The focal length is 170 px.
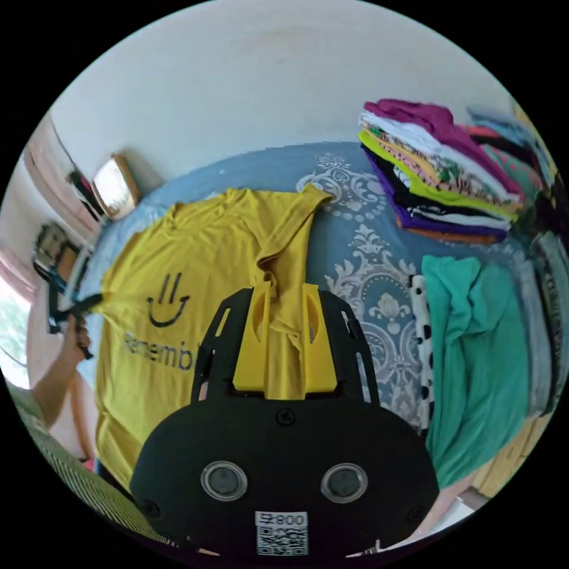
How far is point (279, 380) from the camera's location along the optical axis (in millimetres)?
236

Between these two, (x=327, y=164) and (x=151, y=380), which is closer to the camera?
(x=151, y=380)

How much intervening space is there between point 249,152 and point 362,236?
67.4 cm

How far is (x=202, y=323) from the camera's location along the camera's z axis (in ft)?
0.991

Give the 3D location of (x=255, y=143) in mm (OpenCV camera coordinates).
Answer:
(-147, -659, 574)

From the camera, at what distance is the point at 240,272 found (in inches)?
13.15

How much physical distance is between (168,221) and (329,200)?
551mm

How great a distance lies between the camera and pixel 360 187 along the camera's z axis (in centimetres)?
38.9

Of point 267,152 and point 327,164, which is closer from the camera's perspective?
point 327,164

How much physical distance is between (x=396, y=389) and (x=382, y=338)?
3.35 inches

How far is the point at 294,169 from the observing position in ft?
1.555

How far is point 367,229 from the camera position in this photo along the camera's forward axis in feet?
1.062

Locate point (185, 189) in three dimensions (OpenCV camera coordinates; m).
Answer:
(-0.462, -0.447, 0.587)

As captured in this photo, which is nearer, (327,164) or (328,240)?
(328,240)

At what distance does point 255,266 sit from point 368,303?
0.218 m

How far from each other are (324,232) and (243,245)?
181mm

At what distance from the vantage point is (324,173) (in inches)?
17.34

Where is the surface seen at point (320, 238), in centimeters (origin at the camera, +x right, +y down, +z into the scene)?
(6.9, -10.4, 33.2)

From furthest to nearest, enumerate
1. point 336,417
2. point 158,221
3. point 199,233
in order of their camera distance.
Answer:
1. point 158,221
2. point 199,233
3. point 336,417

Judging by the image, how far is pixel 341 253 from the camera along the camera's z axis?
0.308 m

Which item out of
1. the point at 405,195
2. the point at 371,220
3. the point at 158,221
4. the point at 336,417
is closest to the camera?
the point at 336,417

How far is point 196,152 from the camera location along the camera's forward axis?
0.583 metres

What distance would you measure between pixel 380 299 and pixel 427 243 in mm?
191
